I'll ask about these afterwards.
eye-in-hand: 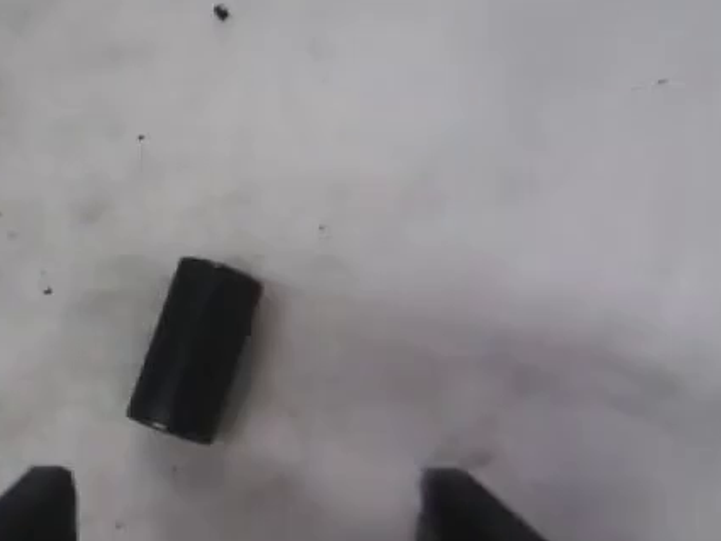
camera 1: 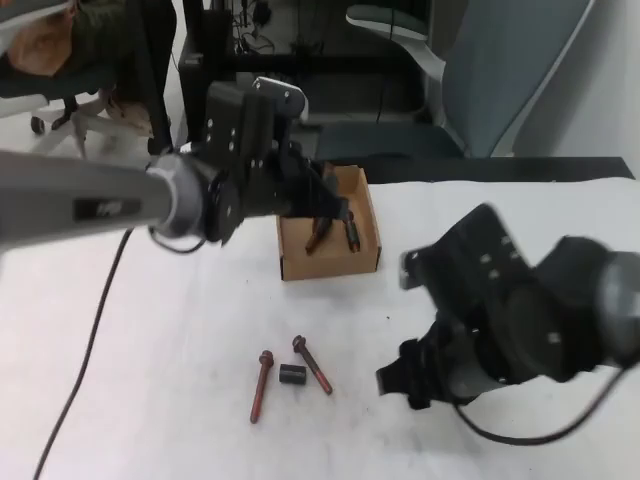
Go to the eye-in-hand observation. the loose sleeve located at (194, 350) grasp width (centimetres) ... 1.8
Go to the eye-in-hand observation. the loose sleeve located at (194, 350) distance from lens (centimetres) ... 16.2
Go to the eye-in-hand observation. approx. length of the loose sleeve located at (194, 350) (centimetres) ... 3.5
